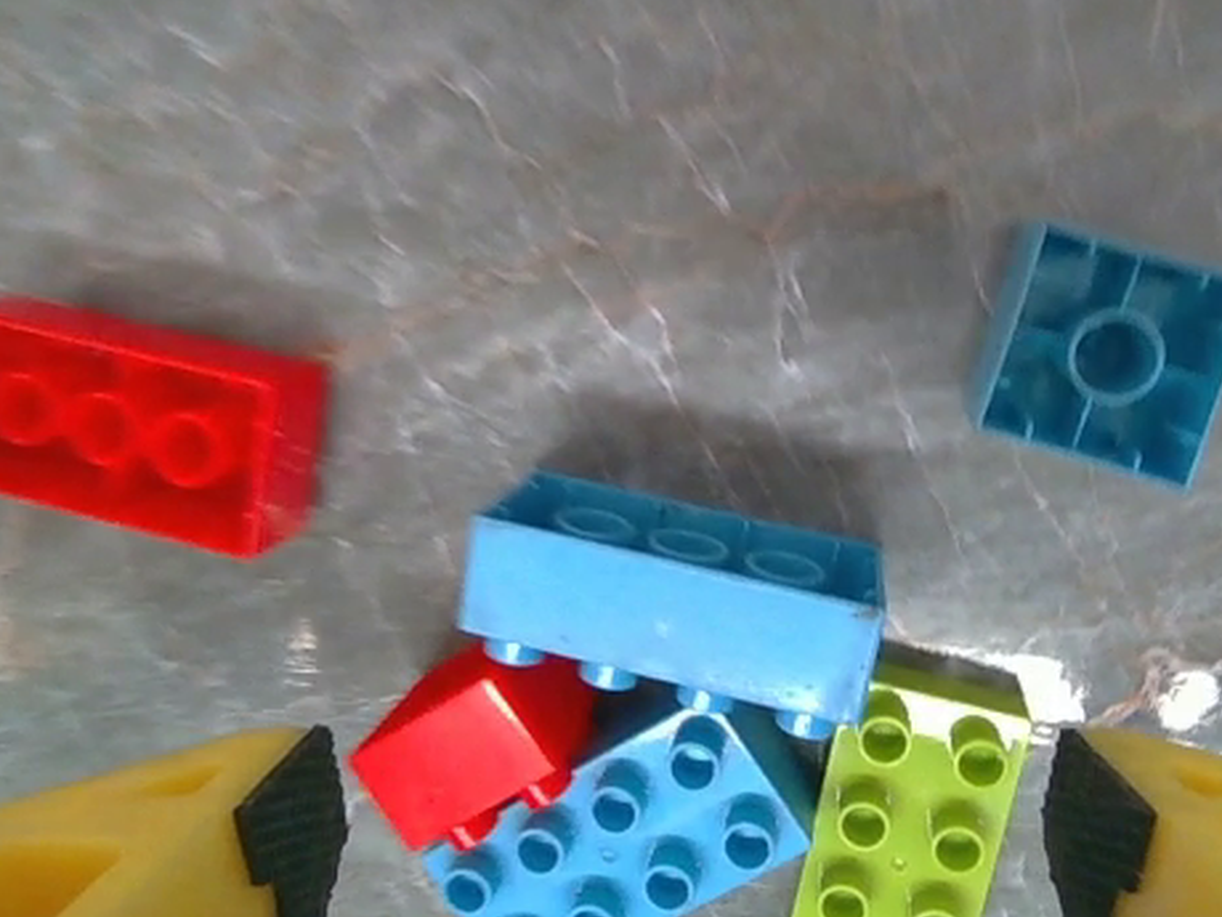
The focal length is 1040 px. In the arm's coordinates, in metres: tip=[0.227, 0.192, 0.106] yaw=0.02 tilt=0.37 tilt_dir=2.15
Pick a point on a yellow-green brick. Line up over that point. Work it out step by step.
Yellow-green brick: at (904, 867)
Going straight down, the gripper lands at: (787, 533)
Offset right in the image ≈ 0.020 m
Offset up in the image ≈ -0.060 m
Image right, in the arm's axes = (cos(yaw), sin(yaw)) = (cos(0.02), sin(0.02)) = (1.000, 0.020)
Image up, in the arm's axes = (-sin(yaw), cos(yaw)) = (-0.020, 1.000)
Move = offset right · image right + offset up · image up = 0.020 · (1.000, 0.020) + (-0.060) · (-0.020, 1.000) = (0.021, -0.060) m
Goal = tip + move = (0.227, 0.192) + (0.021, -0.060) = (0.248, 0.132) m
Length of the move = √(0.021² + (-0.060)²) = 0.064 m
Lined up before moving (within 0.02 m)? 0.064 ≥ 0.02, so no
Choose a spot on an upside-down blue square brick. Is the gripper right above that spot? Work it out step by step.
Upside-down blue square brick: at (1117, 352)
Going straight down, the gripper lands at: (787, 533)
Offset right in the image ≈ 0.048 m
Offset up in the image ≈ 0.032 m
Image right, in the arm's axes = (cos(yaw), sin(yaw)) = (cos(0.02), sin(0.02)) = (1.000, 0.020)
Image up, in the arm's axes = (-sin(yaw), cos(yaw)) = (-0.020, 1.000)
Move = offset right · image right + offset up · image up = 0.048 · (1.000, 0.020) + 0.032 · (-0.020, 1.000) = (0.047, 0.033) m
Goal = tip + move = (0.227, 0.192) + (0.047, 0.033) = (0.274, 0.225) m
Length of the move = √(0.047² + 0.033²) = 0.057 m
Lined up (within 0.02 m)? 0.057 ≥ 0.02, so no
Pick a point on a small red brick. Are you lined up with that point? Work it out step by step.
Small red brick: at (471, 745)
Going straight down, the gripper lands at: (787, 533)
Offset right in the image ≈ -0.049 m
Offset up in the image ≈ -0.032 m
Image right, in the arm's axes = (cos(yaw), sin(yaw)) = (cos(0.02), sin(0.02)) = (1.000, 0.020)
Image up, in the arm's axes = (-sin(yaw), cos(yaw)) = (-0.020, 1.000)
Move = offset right · image right + offset up · image up = -0.049 · (1.000, 0.020) + (-0.032) · (-0.020, 1.000) = (-0.048, -0.033) m
Goal = tip + move = (0.227, 0.192) + (-0.048, -0.033) = (0.179, 0.159) m
Length of the move = √((-0.048)² + (-0.033)²) = 0.058 m
Lined up (within 0.02 m)? 0.058 ≥ 0.02, so no
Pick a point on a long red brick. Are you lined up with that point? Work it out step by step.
Long red brick: at (126, 426)
Going straight down, the gripper lands at: (787, 533)
Offset right in the image ≈ -0.115 m
Offset up in the image ≈ 0.015 m
Image right, in the arm's axes = (cos(yaw), sin(yaw)) = (cos(0.02), sin(0.02)) = (1.000, 0.020)
Image up, in the arm's axes = (-sin(yaw), cos(yaw)) = (-0.020, 1.000)
Move = offset right · image right + offset up · image up = -0.115 · (1.000, 0.020) + 0.015 · (-0.020, 1.000) = (-0.115, 0.013) m
Goal = tip + move = (0.227, 0.192) + (-0.115, 0.013) = (0.112, 0.205) m
Length of the move = √((-0.115)² + 0.013²) = 0.116 m
Lined up (within 0.02 m)? 0.116 ≥ 0.02, so no
